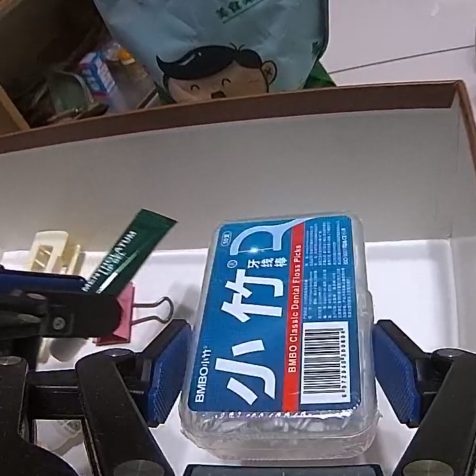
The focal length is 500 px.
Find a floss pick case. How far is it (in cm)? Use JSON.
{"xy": [284, 323], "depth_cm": 13.1}
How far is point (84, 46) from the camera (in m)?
1.007
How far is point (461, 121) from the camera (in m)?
0.195
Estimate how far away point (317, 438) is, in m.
0.111
